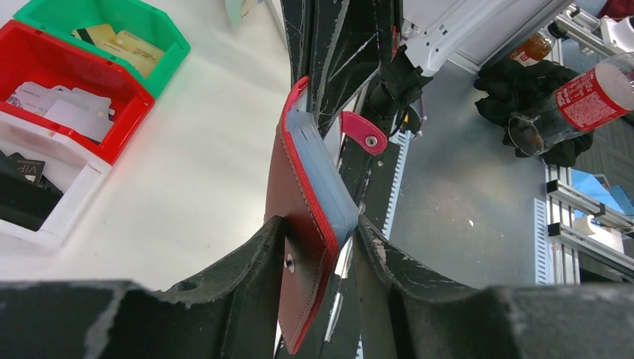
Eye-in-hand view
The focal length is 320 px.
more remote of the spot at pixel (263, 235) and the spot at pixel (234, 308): the spot at pixel (263, 235)
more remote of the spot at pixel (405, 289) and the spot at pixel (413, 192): the spot at pixel (413, 192)
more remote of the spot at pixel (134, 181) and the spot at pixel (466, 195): the spot at pixel (466, 195)
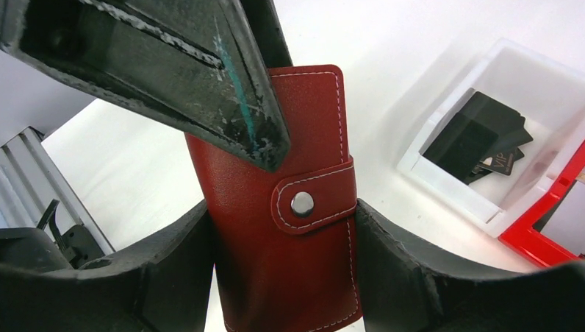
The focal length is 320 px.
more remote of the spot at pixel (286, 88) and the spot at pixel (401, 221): the spot at pixel (401, 221)
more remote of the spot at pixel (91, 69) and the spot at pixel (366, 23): the spot at pixel (366, 23)
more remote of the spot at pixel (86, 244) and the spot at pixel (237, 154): the spot at pixel (86, 244)
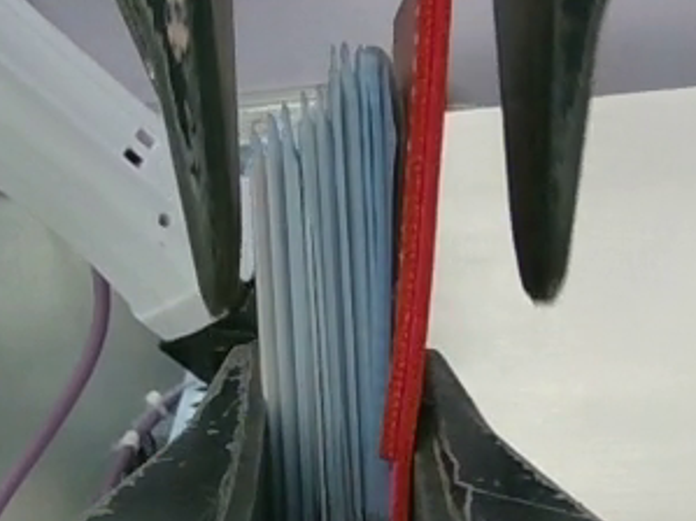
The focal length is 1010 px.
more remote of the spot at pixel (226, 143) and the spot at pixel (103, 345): the spot at pixel (103, 345)
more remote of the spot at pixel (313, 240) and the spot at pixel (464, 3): the spot at pixel (464, 3)
